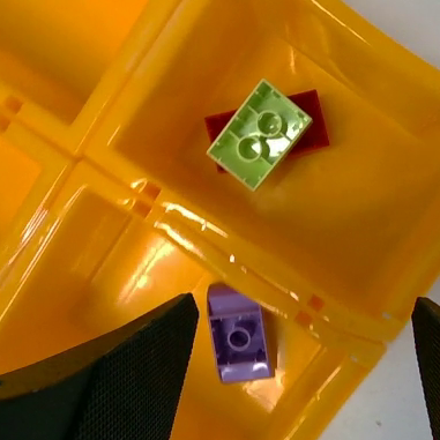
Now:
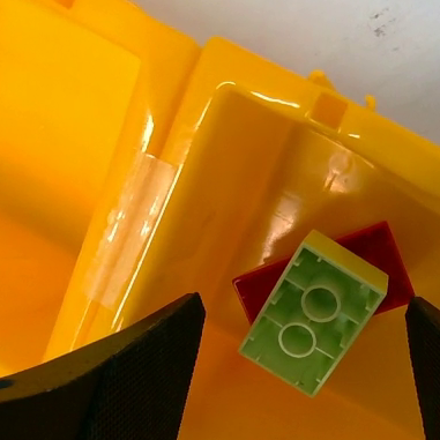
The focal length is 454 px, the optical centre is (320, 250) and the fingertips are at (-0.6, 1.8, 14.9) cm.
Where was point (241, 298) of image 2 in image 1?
[208, 131]
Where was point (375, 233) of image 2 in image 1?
[308, 95]
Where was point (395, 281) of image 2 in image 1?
[316, 128]
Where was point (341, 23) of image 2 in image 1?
out of view
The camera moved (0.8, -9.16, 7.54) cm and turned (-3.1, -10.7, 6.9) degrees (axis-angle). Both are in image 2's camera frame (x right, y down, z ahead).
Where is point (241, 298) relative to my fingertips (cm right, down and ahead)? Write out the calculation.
In image 1: (208, 131)
Lens distortion: small
Corrected for the turn = (208, 131) rotated by (3.1, 10.7, -6.9) degrees = (279, 118)
Parallax in y = 118 − 298 = -180 px
Pixels from centre = 118 − 250 = -132 px
Depth = (focal length × move down − pixels from centre × move ahead) / parallax = (454 × (-9.16) − (-132) × 7.54) / (-180) = (-4158.64 − (-995.28)) / (-180) = -3163.36 / (-180) = 17.6 cm
Right of the camera = (x − centre x) × depth / focal length = (241 − 320) × 17.6 / 454 = -3.1 cm
Down from the camera = (y − centre y) × depth / focal length = (298 − 250) × 17.6 / 454 = 1.9 cm
Offset = (right, down, depth) − fingertips = (-3.1, 1.9, 17.6) − (-0.6, 1.8, 14.9) = (-2.5, 0.1, 2.7) cm
Between the fingers? no
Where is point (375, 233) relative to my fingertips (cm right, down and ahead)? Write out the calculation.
In image 1: (308, 95)
Lens distortion: small
Corrected for the turn = (308, 95) rotated by (3.1, 10.7, -6.9) degrees = (373, 63)
Parallax in y = 63 − 233 = -170 px
Pixels from centre = 63 − 250 = -187 px
Depth = (focal length × move down − pixels from centre × move ahead) / parallax = (454 × (-9.16) − (-187) × 7.54) / (-170) = (-4158.64 − (-1409.98)) / (-170) = -2748.66 / (-170) = 16.2 cm
Right of the camera = (x − centre x) × depth / focal length = (375 − 320) × 16.2 / 454 = 2.0 cm
Down from the camera = (y − centre y) × depth / focal length = (233 − 250) × 16.2 / 454 = -0.6 cm
Offset = (right, down, depth) − fingertips = (2.0, -0.6, 16.2) − (-0.6, 1.8, 14.9) = (2.6, -2.4, 1.3) cm
Between the fingers? no
